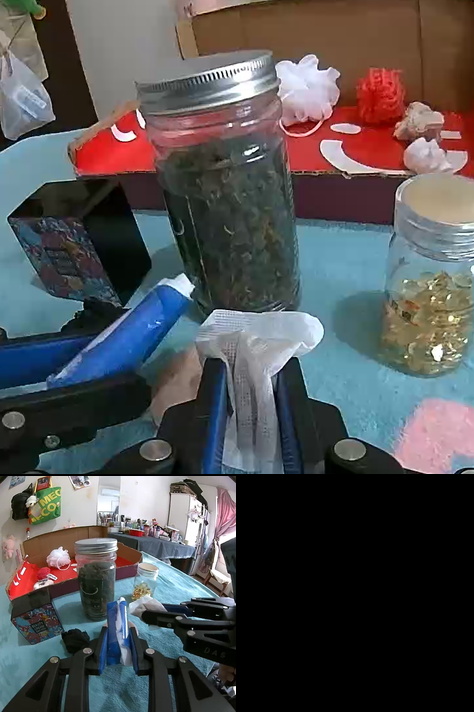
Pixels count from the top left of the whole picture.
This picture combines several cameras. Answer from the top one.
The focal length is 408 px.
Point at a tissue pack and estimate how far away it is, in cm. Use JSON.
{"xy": [137, 328], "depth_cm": 12.9}
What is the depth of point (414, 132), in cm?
32.2
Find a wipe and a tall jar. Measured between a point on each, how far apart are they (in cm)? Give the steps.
Wipe: at (252, 368), depth ≈ 11.4 cm
Tall jar: at (229, 190), depth ≈ 15.4 cm
Gap in the image plane ≈ 5.9 cm
Depth gap = 15.4 − 11.4 = 4.0 cm
Distance = √(gap in the image plane² + depth gap²) = √(5.9² + 4.0²) = 7.1 cm
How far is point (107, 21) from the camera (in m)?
1.390
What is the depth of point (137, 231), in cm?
24.1
